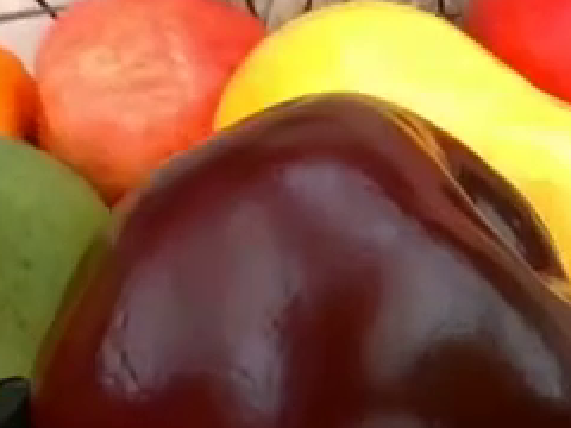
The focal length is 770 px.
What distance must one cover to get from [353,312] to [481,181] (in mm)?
29

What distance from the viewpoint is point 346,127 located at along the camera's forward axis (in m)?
0.089

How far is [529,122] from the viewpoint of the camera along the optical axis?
0.145 meters

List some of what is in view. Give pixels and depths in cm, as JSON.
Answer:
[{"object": "dark red apple", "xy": [334, 393], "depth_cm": 7.9}]

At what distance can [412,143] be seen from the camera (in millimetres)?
92

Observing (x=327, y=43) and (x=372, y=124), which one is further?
(x=327, y=43)

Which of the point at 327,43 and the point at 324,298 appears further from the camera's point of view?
the point at 327,43

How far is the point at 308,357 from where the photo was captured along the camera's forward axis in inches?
3.11

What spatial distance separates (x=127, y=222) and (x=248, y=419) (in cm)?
2.8

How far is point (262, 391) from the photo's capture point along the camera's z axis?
79 millimetres

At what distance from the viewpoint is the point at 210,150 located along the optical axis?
0.091 meters

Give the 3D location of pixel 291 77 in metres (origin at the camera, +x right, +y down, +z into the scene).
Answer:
(0.001, -0.027, 0.154)

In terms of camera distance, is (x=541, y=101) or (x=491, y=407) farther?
(x=541, y=101)

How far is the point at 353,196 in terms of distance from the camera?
83 millimetres

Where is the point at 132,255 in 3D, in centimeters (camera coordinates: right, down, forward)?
(-1.7, 0.5, 8.6)

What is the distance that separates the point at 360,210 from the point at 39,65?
0.156 m

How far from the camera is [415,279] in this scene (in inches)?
3.19

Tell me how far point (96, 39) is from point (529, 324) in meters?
0.152
